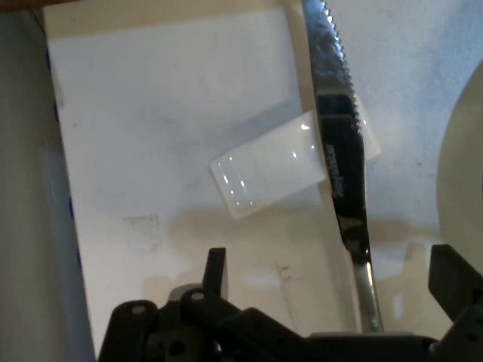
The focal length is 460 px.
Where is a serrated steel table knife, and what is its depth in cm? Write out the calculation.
Pixel: (343, 146)
Edges: (326, 168), (364, 161)
Size in pixels = √((364 − 326)² + (168 − 161)²) = 39 px
True size ≈ 1.6 cm
Distance from the camera = focal length × true size / size in pixels = 460 × 1.6 / 39 = 18.9 cm
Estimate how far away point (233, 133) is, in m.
0.223
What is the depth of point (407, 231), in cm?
21.2
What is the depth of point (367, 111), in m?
0.211
